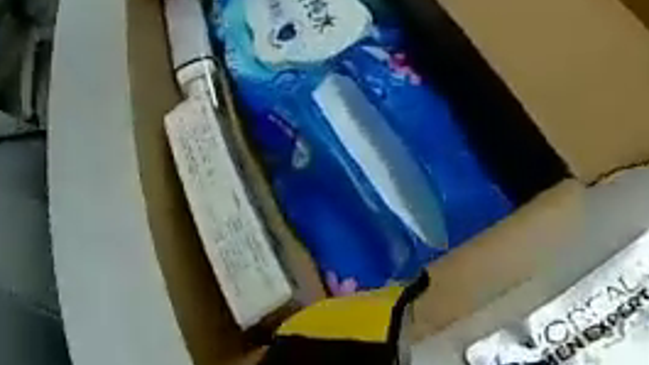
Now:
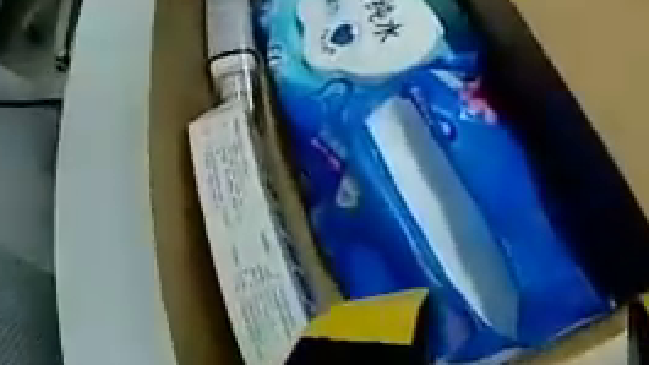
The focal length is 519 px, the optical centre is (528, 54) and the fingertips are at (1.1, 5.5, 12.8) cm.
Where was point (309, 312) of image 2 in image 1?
[278, 253]
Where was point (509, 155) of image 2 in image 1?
[433, 106]
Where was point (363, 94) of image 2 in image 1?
[308, 77]
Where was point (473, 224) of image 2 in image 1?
[407, 164]
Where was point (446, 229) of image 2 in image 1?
[385, 170]
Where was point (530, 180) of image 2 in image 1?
[451, 123]
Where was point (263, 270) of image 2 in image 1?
[235, 221]
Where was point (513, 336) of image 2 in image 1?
[443, 247]
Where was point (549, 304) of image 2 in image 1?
[470, 216]
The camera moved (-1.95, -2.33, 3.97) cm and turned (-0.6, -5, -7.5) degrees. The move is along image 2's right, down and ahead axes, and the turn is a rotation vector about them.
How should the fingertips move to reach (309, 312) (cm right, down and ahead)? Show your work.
Same point in image 1: (278, 253)
Lens distortion: too large to triangulate
Estimated depth ≈ 15.5 cm
Right of the camera ≈ -7.7 cm
Down from the camera ≈ 9.1 cm
From the fingertips = (right, down, depth) - fingertips = (-7.7, 9.1, 15.5) - (1.1, 5.5, 12.8) = (-8.8, 3.6, 2.7) cm
Between the fingers? no
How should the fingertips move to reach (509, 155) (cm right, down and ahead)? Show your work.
Same point in image 1: (433, 106)
Lens distortion: small
With the camera's turn undone = (433, 106) rotated by (0.6, 5, 7.5) degrees = (474, 90)
Shift in y = 90 - 155 = -65 px
Pixels from centre = 90 - 54 = 36 px
Depth = (focal length × move down - pixels from centre × move ahead) / shift = (519 × (-2.33) - 36 × 3.97) / (-65) = (-1209.27 - 142.92) / (-65) = -1352.19 / (-65) = 20.8 cm
Right of the camera = (x - centre x) × depth / focal length = (509 - 528) × 20.8 / 519 = -0.8 cm
Down from the camera = (y - centre y) × depth / focal length = (155 - 54) × 20.8 / 519 = 4.0 cm
From the fingertips = (right, down, depth) - fingertips = (-0.8, 4.0, 20.8) - (1.1, 5.5, 12.8) = (-1.9, -1.5, 8.0) cm
Between the fingers? no
